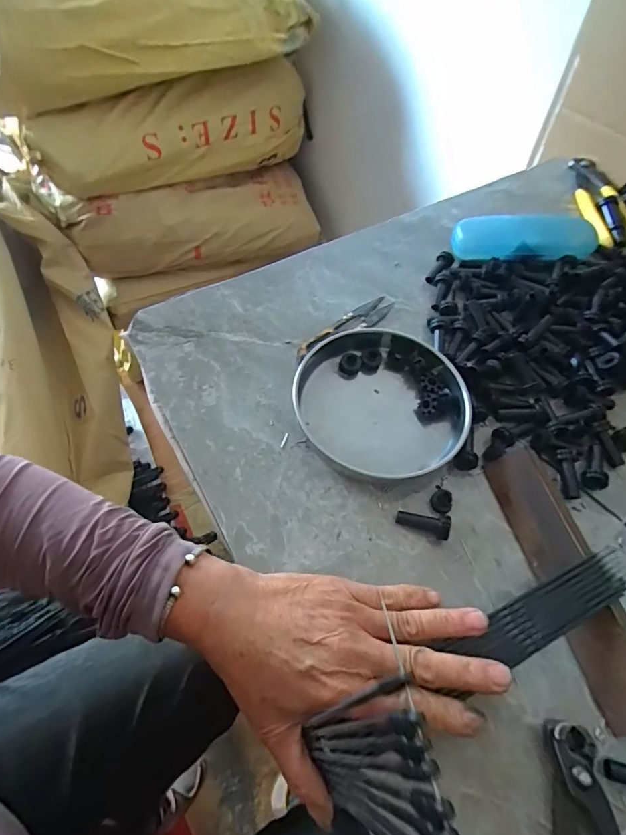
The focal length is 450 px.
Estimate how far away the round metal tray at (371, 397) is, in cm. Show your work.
Edge pixels: (293, 406), (472, 406)
Physical size: about 15.1 cm
Size in the image = 472 - 293 = 179 px
Depth = focal length * physical size / size in the image = 450 * 15.1 / 179 = 38.0 cm
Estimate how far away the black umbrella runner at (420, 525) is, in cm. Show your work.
Edge pixels: (395, 523), (451, 529)
Physical size: about 4.1 cm
Size in the image = sqrt((451 - 395)^2 + (529 - 523)^2) = 56 px
Depth = focal length * physical size / size in the image = 450 * 4.1 / 56 = 32.9 cm
